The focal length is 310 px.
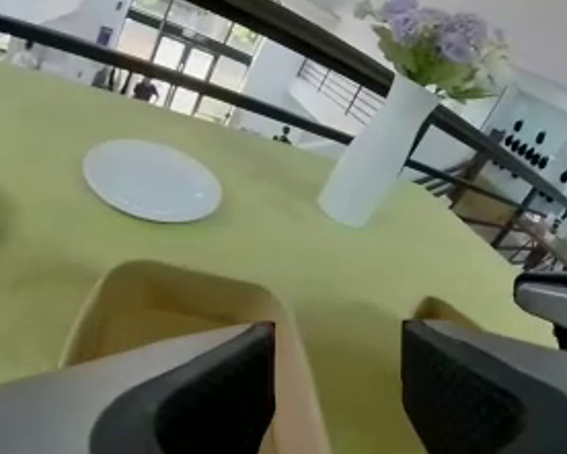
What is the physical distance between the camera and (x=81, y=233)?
245 millimetres

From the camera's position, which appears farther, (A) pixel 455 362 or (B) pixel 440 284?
(B) pixel 440 284

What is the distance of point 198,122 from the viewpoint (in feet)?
1.745

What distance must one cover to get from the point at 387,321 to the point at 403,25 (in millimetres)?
333

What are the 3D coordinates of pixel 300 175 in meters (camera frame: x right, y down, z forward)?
(0.030, -0.091, 0.549)

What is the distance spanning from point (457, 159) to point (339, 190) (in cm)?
370.5

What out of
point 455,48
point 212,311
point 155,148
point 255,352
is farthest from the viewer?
point 155,148

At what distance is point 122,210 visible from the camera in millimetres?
285

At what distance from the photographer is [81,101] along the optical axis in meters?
0.397

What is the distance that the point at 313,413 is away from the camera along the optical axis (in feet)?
0.492

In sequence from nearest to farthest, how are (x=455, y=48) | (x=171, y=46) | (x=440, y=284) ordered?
(x=455, y=48), (x=440, y=284), (x=171, y=46)

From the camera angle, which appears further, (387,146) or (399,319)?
(387,146)

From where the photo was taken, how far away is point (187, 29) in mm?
4730

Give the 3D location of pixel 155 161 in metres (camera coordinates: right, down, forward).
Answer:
(-0.157, -0.076, 0.366)

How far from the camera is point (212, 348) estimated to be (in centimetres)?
8.5

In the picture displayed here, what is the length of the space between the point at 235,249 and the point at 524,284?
0.275 metres

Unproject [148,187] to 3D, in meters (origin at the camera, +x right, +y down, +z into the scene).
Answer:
(-0.144, -0.038, 0.324)

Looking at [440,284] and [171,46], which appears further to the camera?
[171,46]

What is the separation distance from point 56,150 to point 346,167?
0.368 meters

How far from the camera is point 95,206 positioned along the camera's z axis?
274 mm

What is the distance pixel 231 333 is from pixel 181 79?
68.0 cm

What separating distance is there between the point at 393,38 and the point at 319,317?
31.9cm

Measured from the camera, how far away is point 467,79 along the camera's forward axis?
306 millimetres
